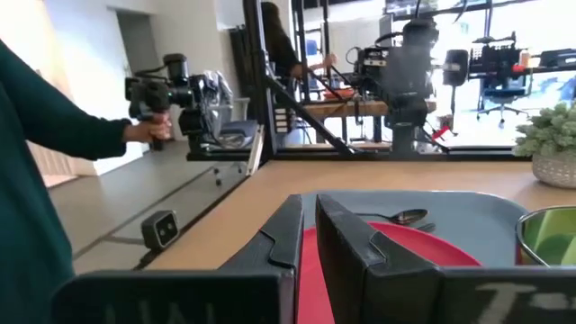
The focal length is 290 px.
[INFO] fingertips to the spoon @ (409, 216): 0.40 m.
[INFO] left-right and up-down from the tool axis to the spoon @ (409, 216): 0.18 m to the right / 0.19 m down.
